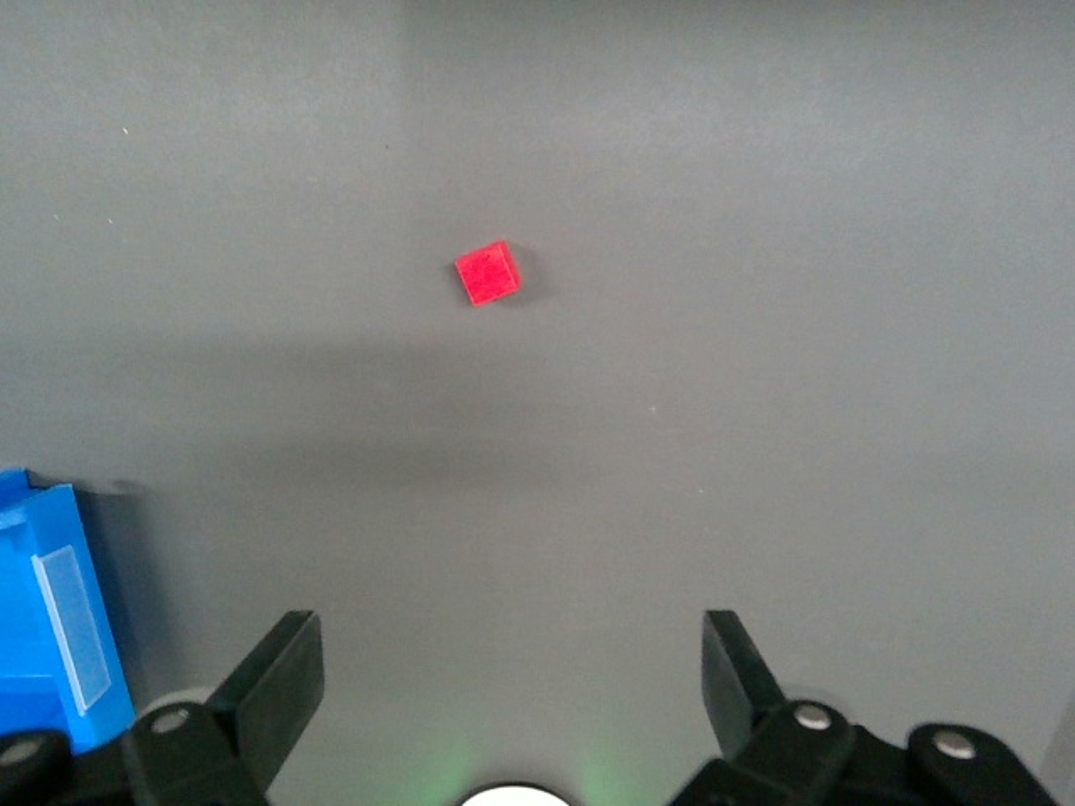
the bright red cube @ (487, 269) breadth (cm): 3.9
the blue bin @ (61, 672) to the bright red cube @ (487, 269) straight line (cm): 50.0
